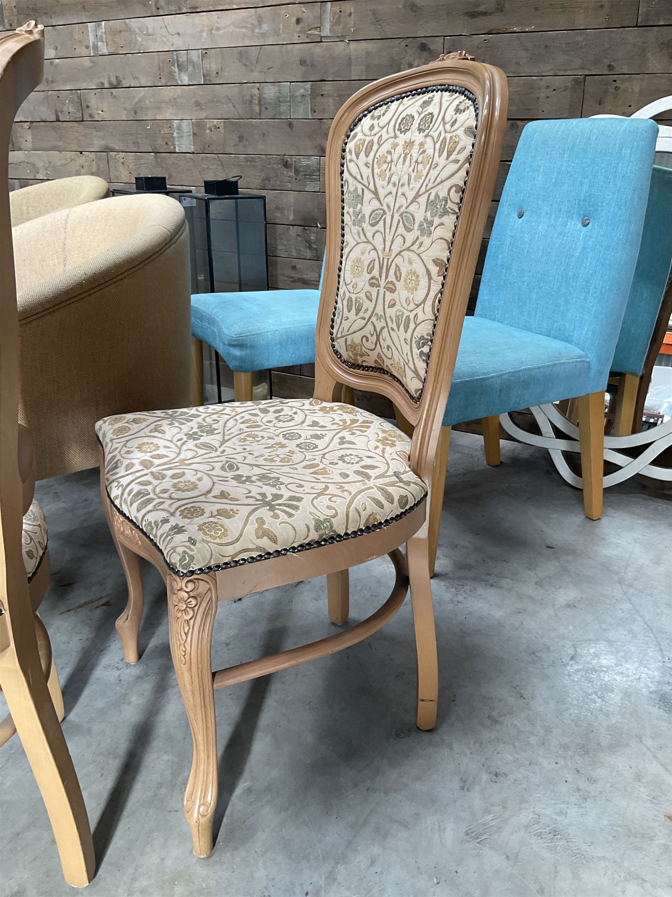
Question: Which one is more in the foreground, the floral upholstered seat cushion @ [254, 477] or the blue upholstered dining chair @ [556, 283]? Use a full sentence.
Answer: Looking at the floral upholstered seat cushion @ [254, 477] and the blue upholstered dining chair @ [556, 283], the camera sits closer to the floral upholstered seat cushion.

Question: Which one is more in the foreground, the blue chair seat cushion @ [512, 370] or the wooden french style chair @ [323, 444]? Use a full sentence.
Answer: Looking at the blue chair seat cushion @ [512, 370] and the wooden french style chair @ [323, 444], the camera sits closer to the wooden french style chair.

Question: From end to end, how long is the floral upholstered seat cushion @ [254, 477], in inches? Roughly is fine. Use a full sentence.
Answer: Measured end to end, the floral upholstered seat cushion @ [254, 477] is approximately 17 in.

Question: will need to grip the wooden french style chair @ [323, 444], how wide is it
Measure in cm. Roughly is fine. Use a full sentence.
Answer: The true width of the wooden french style chair @ [323, 444] is 46 cm.

